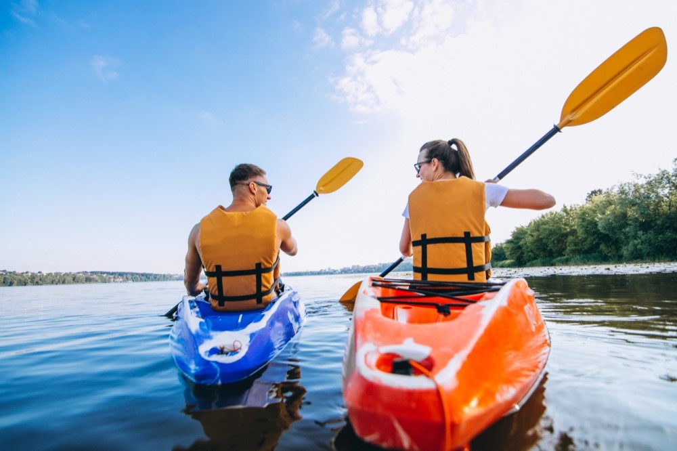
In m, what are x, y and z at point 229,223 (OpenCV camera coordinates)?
(-1.03, -0.02, 3.17)

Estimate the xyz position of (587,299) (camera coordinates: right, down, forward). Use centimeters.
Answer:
(474, 141, 634)

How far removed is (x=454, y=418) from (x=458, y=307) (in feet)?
3.80

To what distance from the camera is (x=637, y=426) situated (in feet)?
5.62

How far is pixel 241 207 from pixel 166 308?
7730 millimetres

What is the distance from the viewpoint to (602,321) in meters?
4.22

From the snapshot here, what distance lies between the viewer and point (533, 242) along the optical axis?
1549 inches

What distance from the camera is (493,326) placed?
161 cm

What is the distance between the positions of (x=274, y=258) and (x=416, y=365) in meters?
2.30

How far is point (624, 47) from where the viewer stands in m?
4.32

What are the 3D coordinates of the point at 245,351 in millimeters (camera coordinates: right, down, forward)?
(-725, 978, 2596)

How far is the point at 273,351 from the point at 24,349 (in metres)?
4.13

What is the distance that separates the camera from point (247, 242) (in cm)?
317

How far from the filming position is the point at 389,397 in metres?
1.17

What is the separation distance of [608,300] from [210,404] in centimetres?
692

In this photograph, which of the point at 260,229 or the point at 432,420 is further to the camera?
the point at 260,229

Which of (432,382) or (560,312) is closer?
(432,382)

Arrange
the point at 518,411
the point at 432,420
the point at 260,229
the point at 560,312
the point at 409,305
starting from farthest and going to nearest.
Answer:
the point at 560,312 > the point at 260,229 > the point at 409,305 > the point at 518,411 > the point at 432,420

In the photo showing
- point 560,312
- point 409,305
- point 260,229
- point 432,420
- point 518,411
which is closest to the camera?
point 432,420

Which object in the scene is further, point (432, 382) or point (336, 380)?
point (336, 380)

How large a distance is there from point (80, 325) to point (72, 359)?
11.7 feet

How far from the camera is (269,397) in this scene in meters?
2.29

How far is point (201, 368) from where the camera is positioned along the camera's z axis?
8.02 feet
